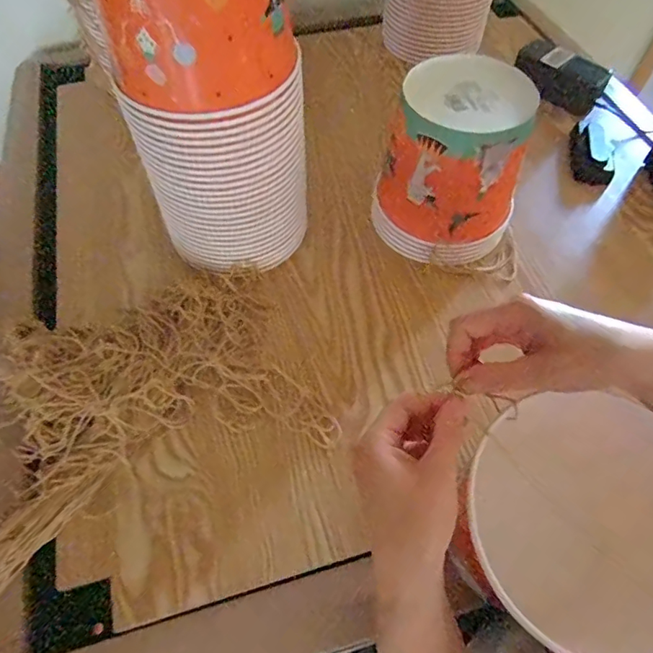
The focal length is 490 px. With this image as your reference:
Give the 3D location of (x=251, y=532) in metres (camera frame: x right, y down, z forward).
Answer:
(-0.063, 0.176, 0.413)

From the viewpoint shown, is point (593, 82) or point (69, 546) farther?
point (593, 82)

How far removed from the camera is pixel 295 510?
0.422 m

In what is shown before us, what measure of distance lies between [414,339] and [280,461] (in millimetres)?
189

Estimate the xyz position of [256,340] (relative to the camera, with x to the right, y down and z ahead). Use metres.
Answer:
(-0.071, 0.014, 0.495)

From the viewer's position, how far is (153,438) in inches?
17.30

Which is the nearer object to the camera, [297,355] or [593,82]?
[297,355]

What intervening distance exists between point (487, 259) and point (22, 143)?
0.736 metres

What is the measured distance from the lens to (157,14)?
1.074 ft

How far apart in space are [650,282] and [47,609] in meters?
0.679

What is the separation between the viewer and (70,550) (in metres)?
0.391

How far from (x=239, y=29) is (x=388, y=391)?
0.332 m

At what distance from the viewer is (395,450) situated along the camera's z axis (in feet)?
0.964

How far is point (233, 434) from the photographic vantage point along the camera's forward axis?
451mm

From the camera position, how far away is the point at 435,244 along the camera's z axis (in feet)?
1.761

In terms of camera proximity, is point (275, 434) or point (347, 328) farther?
point (347, 328)

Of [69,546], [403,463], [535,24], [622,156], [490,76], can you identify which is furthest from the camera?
[535,24]

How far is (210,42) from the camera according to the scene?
345 millimetres

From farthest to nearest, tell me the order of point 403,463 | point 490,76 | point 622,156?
point 622,156 → point 490,76 → point 403,463

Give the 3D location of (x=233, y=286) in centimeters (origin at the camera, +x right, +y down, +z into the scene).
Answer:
(-10.1, -4.3, 52.5)

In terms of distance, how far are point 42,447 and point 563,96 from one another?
31.44 inches

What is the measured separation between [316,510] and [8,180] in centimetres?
70.9

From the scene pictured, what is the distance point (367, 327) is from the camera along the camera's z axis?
0.520m
